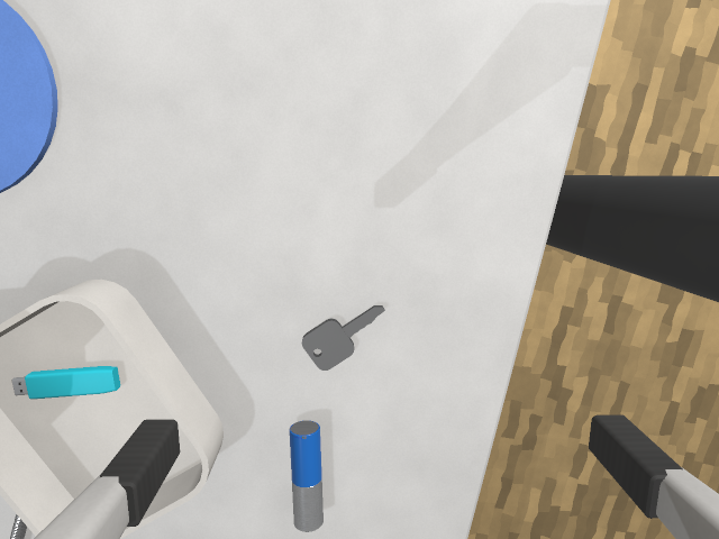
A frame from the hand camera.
**Question:** which is nearer, pixel [686, 348] or the tray at [94, 425]
**Answer:** The tray at [94, 425]

**Question:** which is nearer, pixel [592, 500] or the battery at [307, 475]
**Answer:** The battery at [307, 475]

**Question:** In this photo, does the plug at [67, 382] lie less than 0.1 meters from the point the shot was taken from? Answer yes or no.
**Answer:** No

